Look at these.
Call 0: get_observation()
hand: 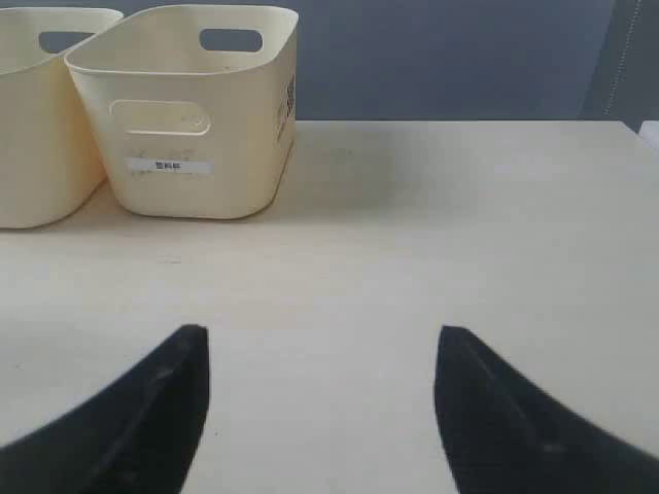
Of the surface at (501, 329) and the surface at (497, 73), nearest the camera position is the surface at (501, 329).
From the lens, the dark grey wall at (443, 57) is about 0.889 meters away.
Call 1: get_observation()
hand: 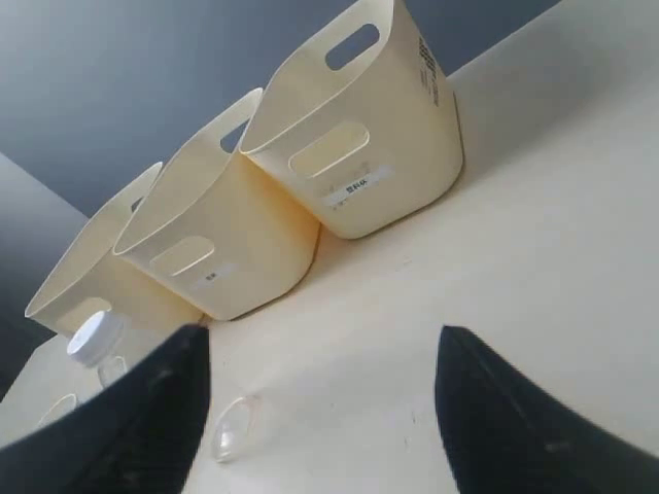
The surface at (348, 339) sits 0.422 meters from the camera.
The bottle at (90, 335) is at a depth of 0.354 meters.
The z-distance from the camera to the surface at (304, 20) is 0.878 meters.
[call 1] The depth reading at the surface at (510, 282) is 0.350 meters.
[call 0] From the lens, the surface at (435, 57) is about 0.889 meters away.
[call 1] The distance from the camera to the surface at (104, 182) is 1.162 meters.
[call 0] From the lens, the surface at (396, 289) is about 0.397 meters away.
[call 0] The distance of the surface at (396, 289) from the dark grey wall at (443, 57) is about 0.619 meters.
